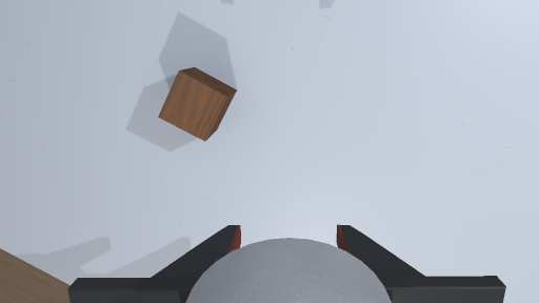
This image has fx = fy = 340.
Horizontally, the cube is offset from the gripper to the left.
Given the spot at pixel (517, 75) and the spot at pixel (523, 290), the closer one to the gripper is the spot at pixel (517, 75).
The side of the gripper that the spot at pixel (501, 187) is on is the right.
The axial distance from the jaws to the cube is 0.067 metres.
